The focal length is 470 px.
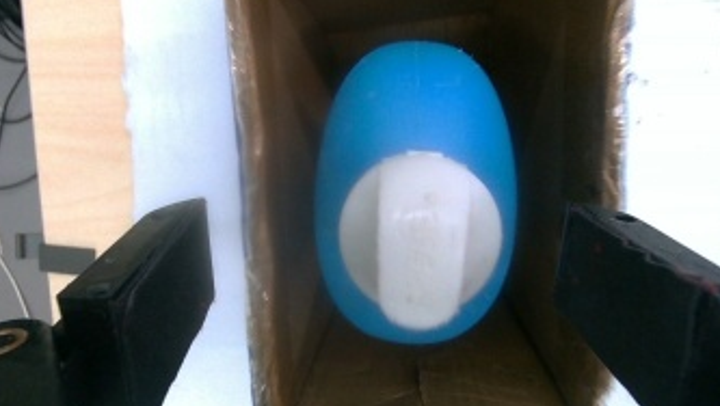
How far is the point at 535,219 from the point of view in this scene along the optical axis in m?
0.166

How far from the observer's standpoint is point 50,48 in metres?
0.310

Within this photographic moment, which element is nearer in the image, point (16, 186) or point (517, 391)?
point (517, 391)

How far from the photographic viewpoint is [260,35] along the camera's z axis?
135 millimetres

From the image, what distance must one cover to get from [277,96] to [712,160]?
0.311 metres

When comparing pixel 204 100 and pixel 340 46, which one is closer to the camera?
pixel 340 46

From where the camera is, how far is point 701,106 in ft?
1.031

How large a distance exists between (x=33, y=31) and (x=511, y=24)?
314 millimetres

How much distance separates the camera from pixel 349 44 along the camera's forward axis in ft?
0.831

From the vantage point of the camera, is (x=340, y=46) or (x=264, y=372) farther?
(x=340, y=46)

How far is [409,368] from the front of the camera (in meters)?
0.144

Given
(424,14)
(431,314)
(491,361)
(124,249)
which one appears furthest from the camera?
(424,14)

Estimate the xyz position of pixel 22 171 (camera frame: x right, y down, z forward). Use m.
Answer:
(-0.754, -0.070, 1.005)

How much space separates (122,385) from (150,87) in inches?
11.03

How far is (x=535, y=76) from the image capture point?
0.171m

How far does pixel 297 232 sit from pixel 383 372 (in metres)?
0.051

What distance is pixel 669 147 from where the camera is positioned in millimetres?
317

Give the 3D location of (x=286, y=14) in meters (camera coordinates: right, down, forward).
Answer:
(-0.027, -0.068, 0.166)

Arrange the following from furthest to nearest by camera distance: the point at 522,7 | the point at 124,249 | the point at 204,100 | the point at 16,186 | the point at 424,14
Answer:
1. the point at 16,186
2. the point at 204,100
3. the point at 424,14
4. the point at 522,7
5. the point at 124,249

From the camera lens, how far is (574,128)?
0.137 metres

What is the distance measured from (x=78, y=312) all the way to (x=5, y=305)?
129.9 cm

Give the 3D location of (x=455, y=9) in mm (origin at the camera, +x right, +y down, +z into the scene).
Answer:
(48, -98, 238)
